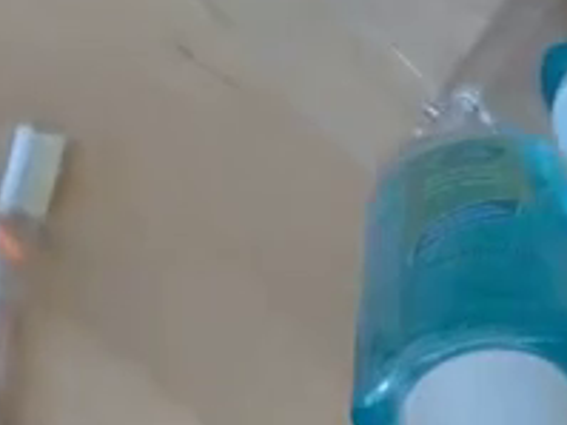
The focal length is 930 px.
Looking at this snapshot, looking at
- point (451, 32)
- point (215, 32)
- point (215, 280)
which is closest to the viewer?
point (451, 32)

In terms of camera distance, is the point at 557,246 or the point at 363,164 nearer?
the point at 557,246

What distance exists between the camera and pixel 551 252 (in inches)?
4.67

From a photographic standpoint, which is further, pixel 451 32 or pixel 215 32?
pixel 215 32

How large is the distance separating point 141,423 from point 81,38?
13.8cm

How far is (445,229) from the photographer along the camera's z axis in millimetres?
127

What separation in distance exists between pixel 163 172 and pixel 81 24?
5.2 centimetres

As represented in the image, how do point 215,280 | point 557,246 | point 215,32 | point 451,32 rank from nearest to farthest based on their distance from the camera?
1. point 557,246
2. point 451,32
3. point 215,32
4. point 215,280

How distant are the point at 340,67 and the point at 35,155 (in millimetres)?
106

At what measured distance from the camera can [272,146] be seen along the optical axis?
29.9 cm

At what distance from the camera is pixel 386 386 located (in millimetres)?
107

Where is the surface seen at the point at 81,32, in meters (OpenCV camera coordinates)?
(-0.062, -0.056, 0.312)

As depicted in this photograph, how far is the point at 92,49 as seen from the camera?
0.313m

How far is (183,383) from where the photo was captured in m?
0.337

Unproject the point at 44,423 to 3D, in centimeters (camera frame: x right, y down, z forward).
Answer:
(-9.1, 8.2, 36.6)

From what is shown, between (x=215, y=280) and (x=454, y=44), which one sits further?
(x=215, y=280)

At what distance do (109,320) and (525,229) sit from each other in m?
0.240

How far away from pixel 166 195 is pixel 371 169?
0.072 m

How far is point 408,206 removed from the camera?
5.50 inches

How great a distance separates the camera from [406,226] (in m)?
0.134

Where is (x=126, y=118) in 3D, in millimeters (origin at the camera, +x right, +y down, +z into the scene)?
(-49, -30, 315)

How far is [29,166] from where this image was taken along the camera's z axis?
31.9cm

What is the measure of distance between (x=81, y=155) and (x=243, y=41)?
72 millimetres
